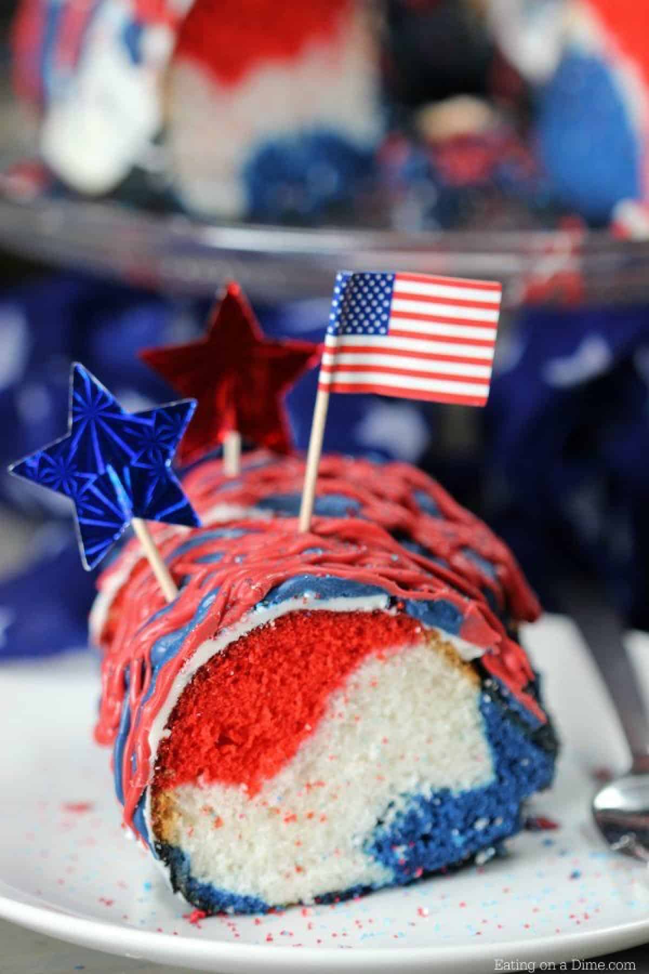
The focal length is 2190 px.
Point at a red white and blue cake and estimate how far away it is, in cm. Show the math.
Position in the image: (320, 693)
Edge pixels: (98, 736), (527, 658)
Apparent size = √((527 − 98)² + (736 − 658)²) = 436 px
Actual size ≈ 8.9 cm
Depth = focal length × actual size / apparent size = 2190 × 8.9 / 436 = 44.7 cm
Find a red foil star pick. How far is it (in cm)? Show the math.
Position in the image: (233, 378)
Edge pixels: (233, 430), (236, 284)
Apparent size = √((236 − 233)² + (430 − 284)²) = 146 px
Actual size ≈ 3.2 cm
Depth = focal length × actual size / apparent size = 2190 × 3.2 / 146 = 48.0 cm
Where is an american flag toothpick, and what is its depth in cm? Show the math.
Position in the image: (405, 346)
Edge pixels: (313, 412), (494, 282)
Apparent size = √((494 − 313)² + (412 − 282)²) = 223 px
Actual size ≈ 4.5 cm
Depth = focal length × actual size / apparent size = 2190 × 4.5 / 223 = 44.2 cm
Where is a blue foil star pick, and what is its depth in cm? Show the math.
Position in the image: (112, 465)
Edge pixels: (87, 369), (121, 533)
Apparent size = √((121 − 87)² + (533 − 369)²) = 167 px
Actual size ≈ 3.4 cm
Depth = focal length × actual size / apparent size = 2190 × 3.4 / 167 = 44.6 cm
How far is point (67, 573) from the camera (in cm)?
61.2
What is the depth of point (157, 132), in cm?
63.6
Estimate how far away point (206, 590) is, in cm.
43.8
